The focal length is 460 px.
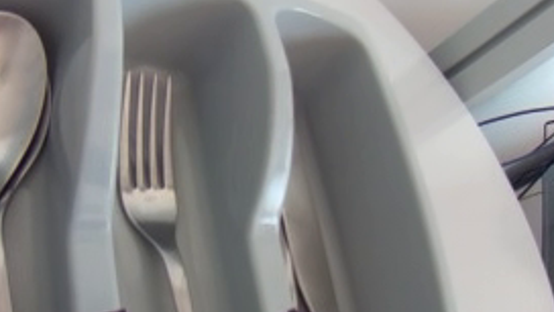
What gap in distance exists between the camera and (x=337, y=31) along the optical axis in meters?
0.212

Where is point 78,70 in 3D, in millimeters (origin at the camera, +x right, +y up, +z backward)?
(-61, 28, -133)

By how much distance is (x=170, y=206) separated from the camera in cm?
17.0

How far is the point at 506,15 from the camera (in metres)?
0.388

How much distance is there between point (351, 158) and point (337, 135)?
1.4cm

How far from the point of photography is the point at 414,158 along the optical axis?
19.7 cm

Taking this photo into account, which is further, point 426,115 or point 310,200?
point 426,115

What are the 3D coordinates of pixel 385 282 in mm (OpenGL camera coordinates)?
(47, -52, -188)

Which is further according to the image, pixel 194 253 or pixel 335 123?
pixel 335 123

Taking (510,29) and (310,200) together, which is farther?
(510,29)

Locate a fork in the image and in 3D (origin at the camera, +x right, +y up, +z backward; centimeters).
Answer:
[159,245], at (-4.1, -3.2, -15.9)

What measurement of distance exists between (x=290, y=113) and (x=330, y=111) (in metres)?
0.059

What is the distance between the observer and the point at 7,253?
0.128 meters

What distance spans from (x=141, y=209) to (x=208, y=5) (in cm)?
8.2

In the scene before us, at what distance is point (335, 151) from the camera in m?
0.218

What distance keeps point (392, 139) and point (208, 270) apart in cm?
9.7

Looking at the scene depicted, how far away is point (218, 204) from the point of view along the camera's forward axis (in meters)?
0.174

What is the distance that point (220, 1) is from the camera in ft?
0.565
